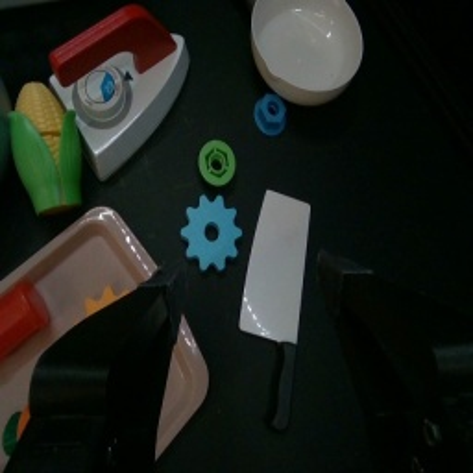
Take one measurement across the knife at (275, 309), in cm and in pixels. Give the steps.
Actual size: about 5.1 cm
Edge pixels: (241, 306), (297, 312)
Size in the image = sqrt((297 - 241)^2 + (312 - 306)^2) = 56 px
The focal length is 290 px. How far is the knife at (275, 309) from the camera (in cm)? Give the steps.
Distance = focal length * actual size / size in the image = 290 * 5.1 / 56 = 26.4 cm
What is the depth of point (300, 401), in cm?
23.8
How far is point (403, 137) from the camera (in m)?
0.324
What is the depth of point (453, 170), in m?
0.325
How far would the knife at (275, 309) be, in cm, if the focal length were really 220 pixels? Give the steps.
Distance = focal length * actual size / size in the image = 220 * 5.1 / 56 = 20.0 cm
